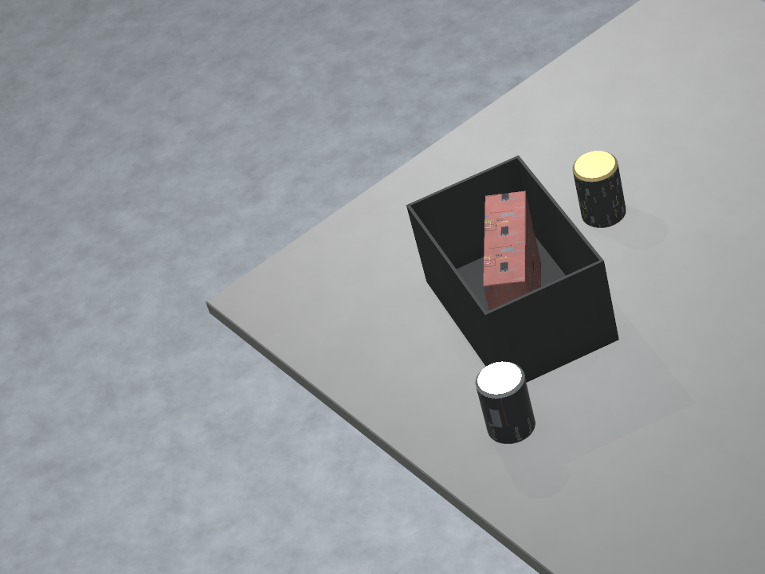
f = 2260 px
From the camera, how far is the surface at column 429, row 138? The z-distance from the camera to the surface at column 429, row 138 is 17.3 ft.
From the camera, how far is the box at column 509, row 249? The z-distance from the camera to the box at column 509, row 249 is 11.4 ft.
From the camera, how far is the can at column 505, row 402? The z-distance from the camera to the can at column 505, row 402 is 10.9 ft.
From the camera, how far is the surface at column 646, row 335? The z-distance from the camera to the surface at column 646, row 335 is 11.5 ft.
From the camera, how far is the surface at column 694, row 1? The z-distance from the camera to the surface at column 694, row 1 is 13.4 ft.
